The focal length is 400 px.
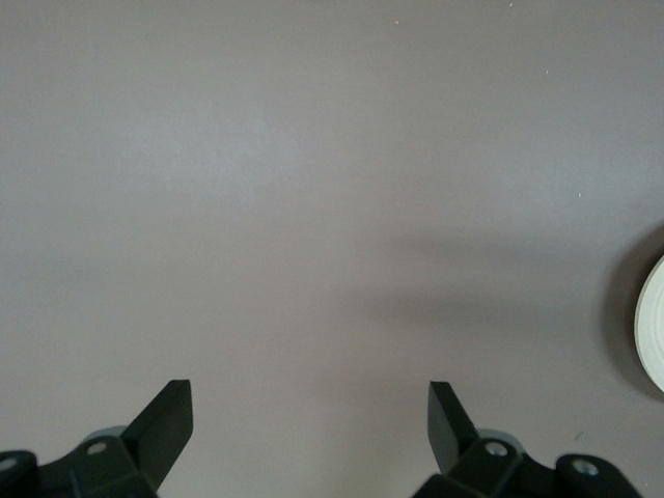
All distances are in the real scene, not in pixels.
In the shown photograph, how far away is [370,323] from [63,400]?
0.51 meters

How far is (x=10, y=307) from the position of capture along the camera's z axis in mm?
620

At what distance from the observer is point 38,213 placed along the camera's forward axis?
1.963ft

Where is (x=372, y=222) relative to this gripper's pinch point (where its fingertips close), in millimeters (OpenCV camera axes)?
(65, -107, 424)

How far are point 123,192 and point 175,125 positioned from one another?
12.7 centimetres

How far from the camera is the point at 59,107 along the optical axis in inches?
22.66

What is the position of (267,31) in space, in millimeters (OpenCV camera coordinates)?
(-95, -308, 555)

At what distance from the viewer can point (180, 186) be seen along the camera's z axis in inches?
23.16

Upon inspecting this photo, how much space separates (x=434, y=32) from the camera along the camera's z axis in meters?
0.55

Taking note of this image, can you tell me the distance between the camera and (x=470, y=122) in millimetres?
567

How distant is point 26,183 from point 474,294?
0.69 metres

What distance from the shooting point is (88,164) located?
1.924 feet

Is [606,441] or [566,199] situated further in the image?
[606,441]

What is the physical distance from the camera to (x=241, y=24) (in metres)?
0.56

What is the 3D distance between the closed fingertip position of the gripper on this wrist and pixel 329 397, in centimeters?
49.4

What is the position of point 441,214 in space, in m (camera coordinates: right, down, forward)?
(0.154, -0.057, 0.585)

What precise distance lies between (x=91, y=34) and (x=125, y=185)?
0.21m

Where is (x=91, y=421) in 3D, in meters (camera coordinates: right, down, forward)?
(-0.394, 0.273, 0.645)

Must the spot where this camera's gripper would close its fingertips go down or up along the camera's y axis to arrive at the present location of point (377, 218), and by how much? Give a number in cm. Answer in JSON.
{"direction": "up", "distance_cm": 11.3}

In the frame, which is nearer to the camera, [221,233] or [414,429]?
[221,233]

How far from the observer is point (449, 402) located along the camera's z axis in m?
0.13

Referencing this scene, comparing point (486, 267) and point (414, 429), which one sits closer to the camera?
point (486, 267)

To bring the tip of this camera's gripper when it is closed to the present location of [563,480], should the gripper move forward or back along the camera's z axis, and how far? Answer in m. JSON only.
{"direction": "back", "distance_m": 0.070}

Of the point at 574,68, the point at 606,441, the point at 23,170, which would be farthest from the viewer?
the point at 606,441

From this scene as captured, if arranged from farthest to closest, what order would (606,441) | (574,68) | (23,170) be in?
(606,441), (23,170), (574,68)

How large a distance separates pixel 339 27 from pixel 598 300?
0.55 m

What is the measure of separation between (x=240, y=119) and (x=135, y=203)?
7.87 inches
